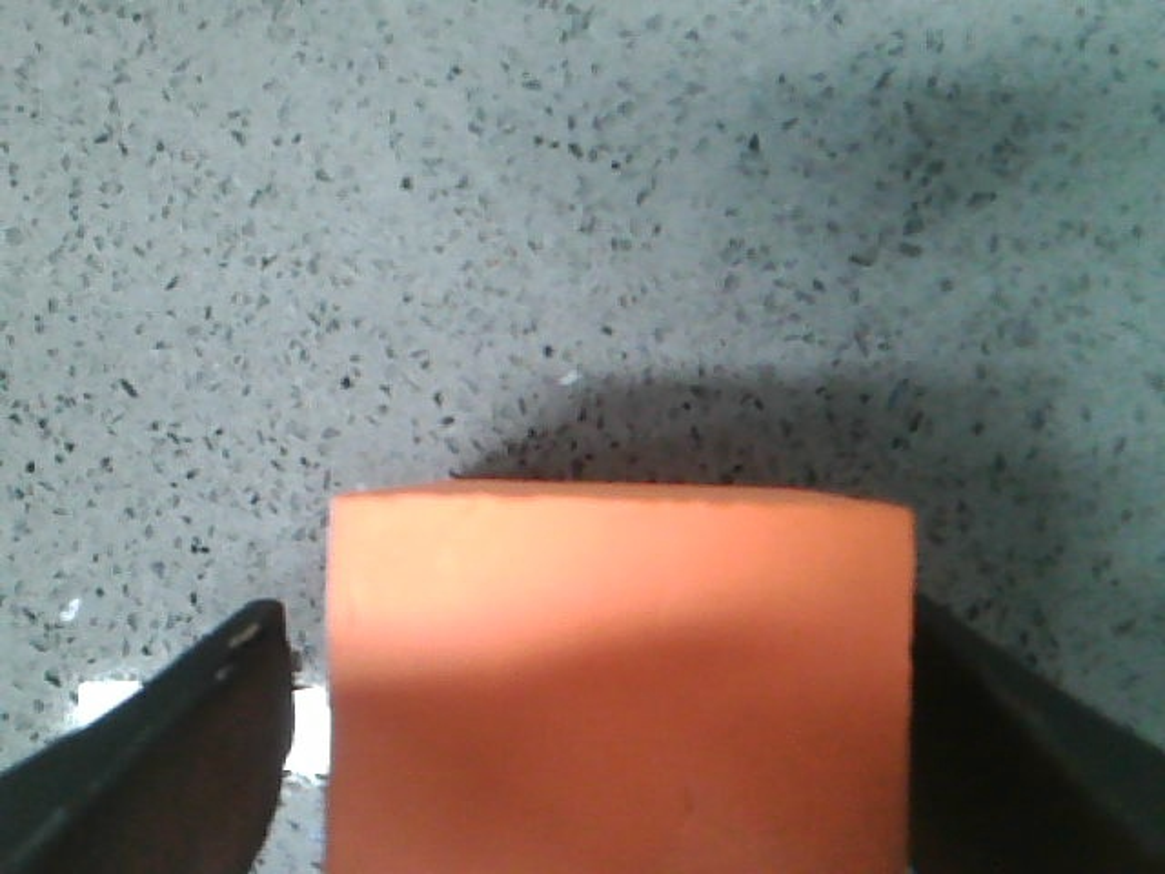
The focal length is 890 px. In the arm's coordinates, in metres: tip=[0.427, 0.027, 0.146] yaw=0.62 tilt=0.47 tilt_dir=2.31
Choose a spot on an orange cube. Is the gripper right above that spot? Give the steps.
Orange cube: at (619, 672)
Where the gripper would land: (599, 662)
Gap right in the image ≈ 0.004 m
Gap up in the image ≈ 0.003 m
Image right, in the arm's axes = (cos(yaw), sin(yaw)) = (cos(0.62), sin(0.62)) = (0.814, 0.581)
Image up, in the arm's axes = (-sin(yaw), cos(yaw)) = (-0.581, 0.814)
Move = gap right × image right + gap up × image up = 0.004 × (0.814, 0.581) + 0.003 × (-0.581, 0.814) = (0.002, 0.005) m
New position = tip + move = (0.427, 0.027) + (0.002, 0.005) = (0.429, 0.032) m
Distance to move = √(0.002² + 0.005²) = 0.005 m
Lined up (within 0.02 m)? 0.005 < 0.02, so yes
